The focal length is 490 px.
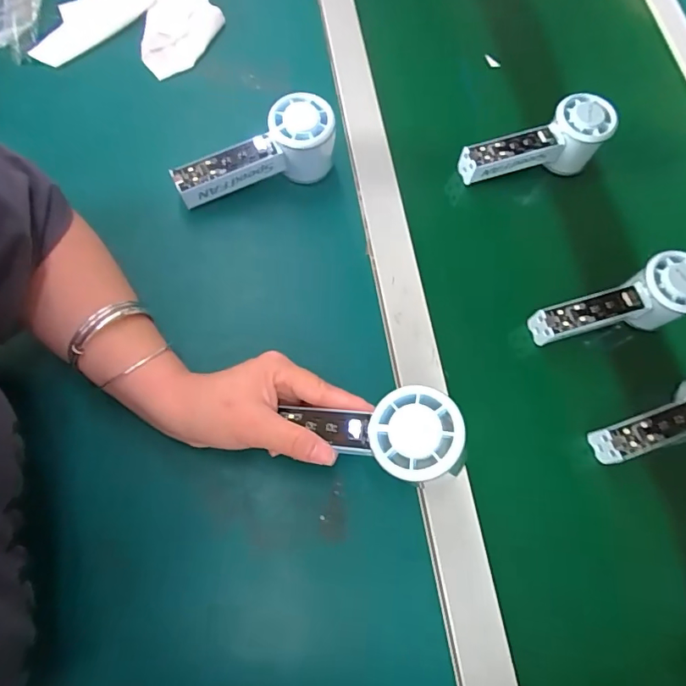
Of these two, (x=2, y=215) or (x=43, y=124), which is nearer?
(x=2, y=215)

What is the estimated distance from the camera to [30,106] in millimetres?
469

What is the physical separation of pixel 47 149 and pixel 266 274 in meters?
0.241

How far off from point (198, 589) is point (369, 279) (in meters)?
0.289

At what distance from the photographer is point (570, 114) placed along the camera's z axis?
0.480m

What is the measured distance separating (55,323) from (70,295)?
0.080ft

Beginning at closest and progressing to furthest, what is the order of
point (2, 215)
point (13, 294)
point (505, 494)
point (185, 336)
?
point (2, 215), point (13, 294), point (185, 336), point (505, 494)

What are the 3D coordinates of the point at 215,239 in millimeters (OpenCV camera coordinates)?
(-119, -97, 452)

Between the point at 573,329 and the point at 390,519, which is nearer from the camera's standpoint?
the point at 390,519

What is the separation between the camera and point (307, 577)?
365 mm

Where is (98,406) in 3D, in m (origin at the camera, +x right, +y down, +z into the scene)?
(-0.187, 0.049, 0.372)

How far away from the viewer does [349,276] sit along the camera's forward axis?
1.474 feet

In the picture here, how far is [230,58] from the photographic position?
0.518 metres

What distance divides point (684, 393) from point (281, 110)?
42.8 cm

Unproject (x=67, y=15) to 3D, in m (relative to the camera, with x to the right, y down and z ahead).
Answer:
(-0.291, -0.345, 0.512)

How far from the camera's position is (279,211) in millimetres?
463

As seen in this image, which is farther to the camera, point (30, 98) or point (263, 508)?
point (30, 98)

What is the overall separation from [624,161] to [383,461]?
2.347 feet

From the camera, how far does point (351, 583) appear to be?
1.183 feet

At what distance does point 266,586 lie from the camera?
365 mm

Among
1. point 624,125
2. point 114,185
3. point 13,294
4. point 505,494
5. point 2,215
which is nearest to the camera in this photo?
point 2,215

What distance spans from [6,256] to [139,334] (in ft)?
0.307

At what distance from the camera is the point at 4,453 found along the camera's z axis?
28.0 centimetres
